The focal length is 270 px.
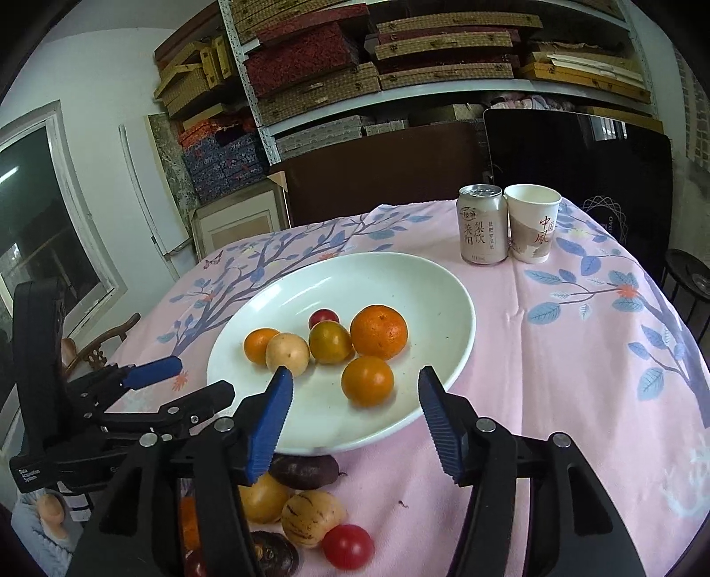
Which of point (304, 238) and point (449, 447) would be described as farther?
point (304, 238)

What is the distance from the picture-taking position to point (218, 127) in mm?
1161

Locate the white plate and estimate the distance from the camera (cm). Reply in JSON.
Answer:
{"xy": [444, 284], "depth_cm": 26.1}

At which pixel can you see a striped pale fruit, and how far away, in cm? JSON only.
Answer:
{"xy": [311, 517], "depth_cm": 11.3}

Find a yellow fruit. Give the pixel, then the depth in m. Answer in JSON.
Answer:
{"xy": [264, 497], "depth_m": 0.135}

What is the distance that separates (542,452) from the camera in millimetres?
62

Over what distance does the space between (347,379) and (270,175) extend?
1147 mm

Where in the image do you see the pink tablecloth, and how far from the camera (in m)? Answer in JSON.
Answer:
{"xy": [555, 355], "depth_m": 0.178}

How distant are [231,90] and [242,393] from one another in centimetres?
157.5

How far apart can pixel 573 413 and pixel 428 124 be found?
3.484 ft

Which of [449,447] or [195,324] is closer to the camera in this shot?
[449,447]

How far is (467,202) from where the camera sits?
0.281 m

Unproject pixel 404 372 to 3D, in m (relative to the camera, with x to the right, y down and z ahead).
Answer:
(0.039, 0.056, 0.214)

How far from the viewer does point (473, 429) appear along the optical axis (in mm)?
74

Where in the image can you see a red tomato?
(347,546)

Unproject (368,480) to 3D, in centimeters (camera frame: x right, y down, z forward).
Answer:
(0.8, 11.8, 15.5)

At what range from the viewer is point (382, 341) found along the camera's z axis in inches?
8.26

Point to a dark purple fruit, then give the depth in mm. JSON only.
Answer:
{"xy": [306, 472], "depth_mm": 140}

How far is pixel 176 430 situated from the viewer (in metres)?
0.104

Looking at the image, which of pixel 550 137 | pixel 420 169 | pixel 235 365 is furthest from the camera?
pixel 420 169

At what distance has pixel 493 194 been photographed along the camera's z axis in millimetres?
267

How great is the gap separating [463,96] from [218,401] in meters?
1.288

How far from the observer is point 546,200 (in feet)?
0.829
